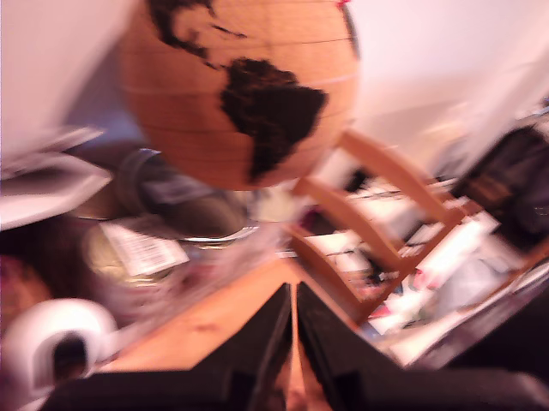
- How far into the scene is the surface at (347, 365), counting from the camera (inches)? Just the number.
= 3.1
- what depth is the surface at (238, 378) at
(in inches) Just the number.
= 2.4
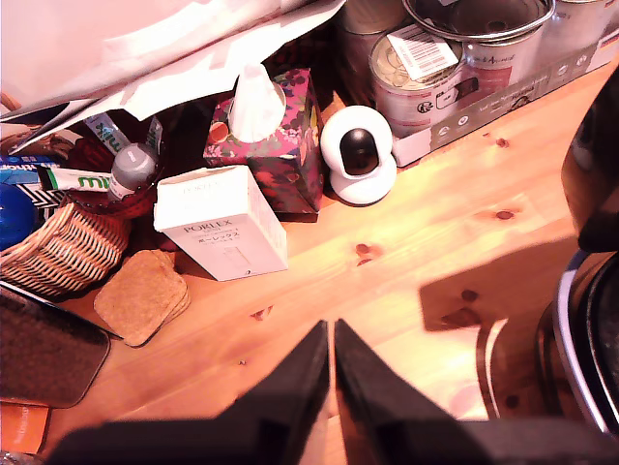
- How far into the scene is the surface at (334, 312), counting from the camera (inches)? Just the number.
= 18.9
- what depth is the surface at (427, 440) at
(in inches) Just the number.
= 2.1
